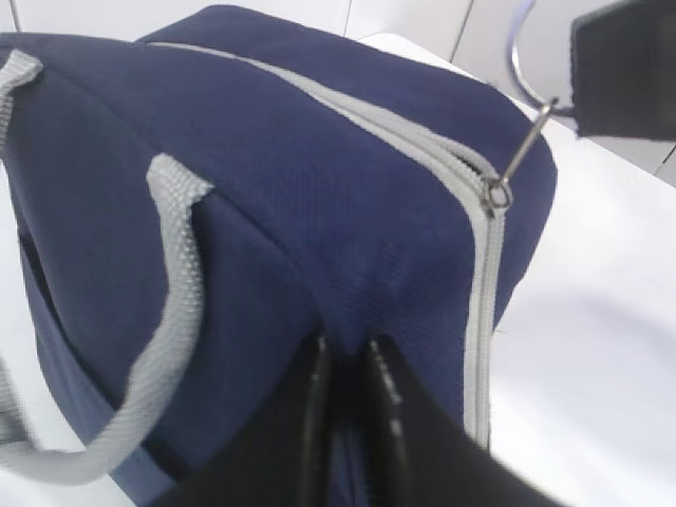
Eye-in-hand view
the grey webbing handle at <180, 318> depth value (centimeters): 12.7
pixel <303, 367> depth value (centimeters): 9.8
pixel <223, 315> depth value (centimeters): 12.3
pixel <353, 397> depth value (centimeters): 10.5
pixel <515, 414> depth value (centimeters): 35.2
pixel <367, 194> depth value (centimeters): 11.7
